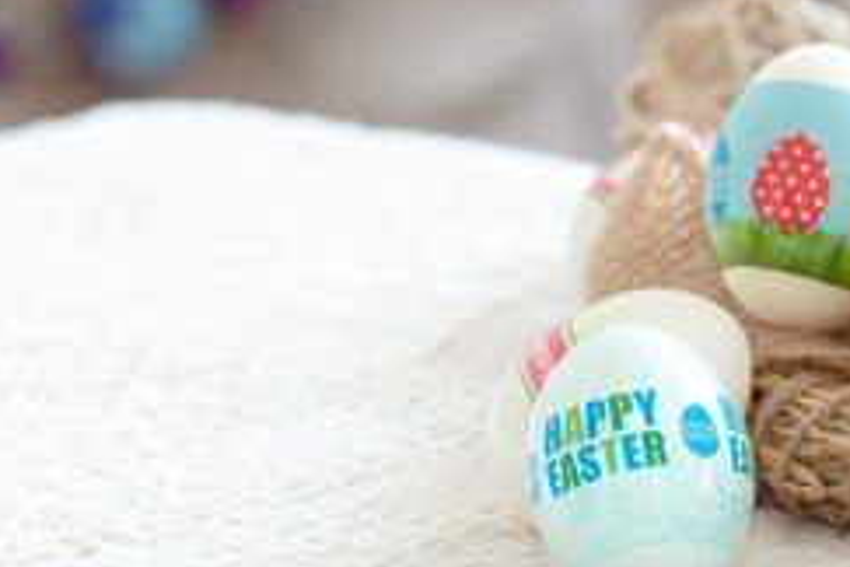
The camera depth at the egg with polka dots at x=809, y=187 is 101.3 cm.
